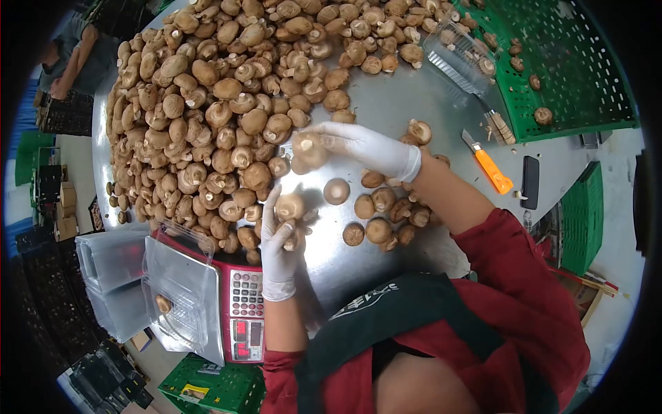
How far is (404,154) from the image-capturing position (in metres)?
0.250

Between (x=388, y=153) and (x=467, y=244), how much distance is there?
192mm

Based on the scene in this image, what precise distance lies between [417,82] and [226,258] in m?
0.567

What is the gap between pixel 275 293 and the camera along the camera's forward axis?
1.062 feet

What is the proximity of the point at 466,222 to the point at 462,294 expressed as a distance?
0.333 ft

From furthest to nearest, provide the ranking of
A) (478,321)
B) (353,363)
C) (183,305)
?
(183,305) > (353,363) > (478,321)

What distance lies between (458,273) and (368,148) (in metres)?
0.370

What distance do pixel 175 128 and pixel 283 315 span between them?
0.364 meters

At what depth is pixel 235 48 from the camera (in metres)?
0.284

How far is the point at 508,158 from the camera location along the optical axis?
14.65 inches

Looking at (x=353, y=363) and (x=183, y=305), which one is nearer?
(x=353, y=363)

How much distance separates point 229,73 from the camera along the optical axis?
299 millimetres

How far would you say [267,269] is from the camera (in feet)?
1.054

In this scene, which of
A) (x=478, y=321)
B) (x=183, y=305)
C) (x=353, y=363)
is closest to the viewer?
(x=478, y=321)

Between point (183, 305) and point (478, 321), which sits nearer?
point (478, 321)

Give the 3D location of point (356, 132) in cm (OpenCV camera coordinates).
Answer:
(3.6, -9.0, 26.0)

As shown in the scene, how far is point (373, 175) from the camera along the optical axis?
359 millimetres

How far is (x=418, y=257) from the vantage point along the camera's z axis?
413 millimetres

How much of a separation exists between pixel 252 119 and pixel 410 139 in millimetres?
284

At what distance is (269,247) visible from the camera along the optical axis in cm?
31.4

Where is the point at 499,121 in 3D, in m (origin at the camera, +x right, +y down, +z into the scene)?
(0.401, -0.190, 0.345)

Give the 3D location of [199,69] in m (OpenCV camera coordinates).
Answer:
(-0.201, -0.209, 0.238)
